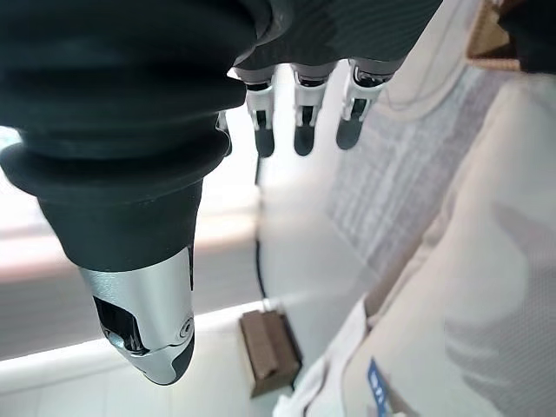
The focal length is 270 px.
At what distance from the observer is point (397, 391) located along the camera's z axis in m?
0.426

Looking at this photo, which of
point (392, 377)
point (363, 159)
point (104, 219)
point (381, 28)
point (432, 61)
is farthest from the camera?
point (363, 159)

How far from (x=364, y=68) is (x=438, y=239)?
520 mm

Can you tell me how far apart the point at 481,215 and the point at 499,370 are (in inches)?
7.26

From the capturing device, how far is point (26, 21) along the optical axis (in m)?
0.044

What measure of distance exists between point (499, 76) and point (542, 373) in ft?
2.098

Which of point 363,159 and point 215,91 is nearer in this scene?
point 215,91

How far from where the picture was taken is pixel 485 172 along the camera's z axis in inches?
15.28

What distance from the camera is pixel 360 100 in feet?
0.501

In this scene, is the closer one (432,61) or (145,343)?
(145,343)

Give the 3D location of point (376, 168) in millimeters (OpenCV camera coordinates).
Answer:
(402, -193, 999)

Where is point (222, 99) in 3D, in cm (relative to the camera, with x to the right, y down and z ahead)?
(-1.0, -2.8, 6.3)

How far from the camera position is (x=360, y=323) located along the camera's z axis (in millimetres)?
778

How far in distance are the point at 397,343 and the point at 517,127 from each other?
14.29 inches

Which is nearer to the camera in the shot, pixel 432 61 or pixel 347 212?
pixel 432 61

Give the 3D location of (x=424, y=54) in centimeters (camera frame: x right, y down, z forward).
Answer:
(44.6, -47.3, 77.4)

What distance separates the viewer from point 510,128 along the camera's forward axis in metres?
0.387

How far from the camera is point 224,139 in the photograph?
7.2 cm

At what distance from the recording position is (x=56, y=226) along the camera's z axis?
60 mm

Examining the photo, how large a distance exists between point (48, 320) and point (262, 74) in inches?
99.81

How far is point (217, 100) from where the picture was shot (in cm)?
6.1

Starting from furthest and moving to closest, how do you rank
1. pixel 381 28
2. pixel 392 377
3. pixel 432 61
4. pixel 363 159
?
pixel 363 159, pixel 432 61, pixel 392 377, pixel 381 28
